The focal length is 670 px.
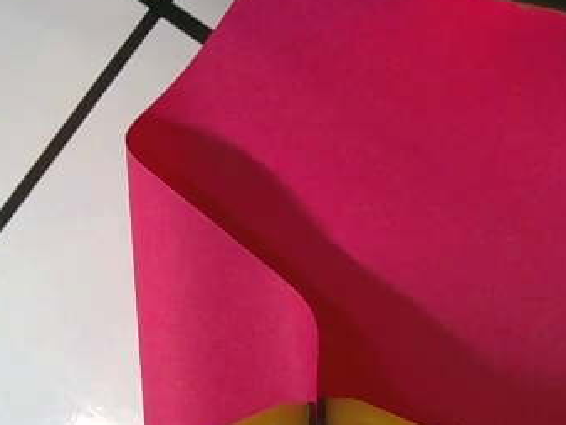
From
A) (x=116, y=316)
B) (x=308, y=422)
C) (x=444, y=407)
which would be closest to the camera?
(x=308, y=422)

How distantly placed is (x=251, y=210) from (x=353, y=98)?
28mm

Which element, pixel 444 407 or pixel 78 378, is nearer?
pixel 444 407

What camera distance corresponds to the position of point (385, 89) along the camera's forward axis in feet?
0.396

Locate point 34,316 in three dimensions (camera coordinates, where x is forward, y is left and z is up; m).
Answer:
(0.139, 0.051, -0.022)

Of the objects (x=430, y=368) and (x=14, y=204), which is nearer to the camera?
(x=430, y=368)

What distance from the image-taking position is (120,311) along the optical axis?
132 millimetres

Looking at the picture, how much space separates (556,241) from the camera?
0.342ft

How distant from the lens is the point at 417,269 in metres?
0.111

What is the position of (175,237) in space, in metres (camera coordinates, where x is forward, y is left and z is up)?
(0.126, 0.020, -0.005)

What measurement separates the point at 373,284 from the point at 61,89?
8.5 centimetres

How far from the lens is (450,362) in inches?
4.17

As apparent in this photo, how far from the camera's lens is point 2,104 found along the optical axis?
15.5cm

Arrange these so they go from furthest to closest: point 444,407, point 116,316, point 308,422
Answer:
point 116,316, point 444,407, point 308,422

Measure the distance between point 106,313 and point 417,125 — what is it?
7.0cm

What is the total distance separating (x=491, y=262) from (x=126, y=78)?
8.6 cm

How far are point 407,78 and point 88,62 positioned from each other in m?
0.073

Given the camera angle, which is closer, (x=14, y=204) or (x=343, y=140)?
(x=343, y=140)

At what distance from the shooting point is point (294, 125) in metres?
0.126

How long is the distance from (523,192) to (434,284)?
0.021 metres

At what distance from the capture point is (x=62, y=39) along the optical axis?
6.03 inches

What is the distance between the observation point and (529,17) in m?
0.113

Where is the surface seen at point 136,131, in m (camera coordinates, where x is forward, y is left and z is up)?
(0.139, 0.030, 0.017)
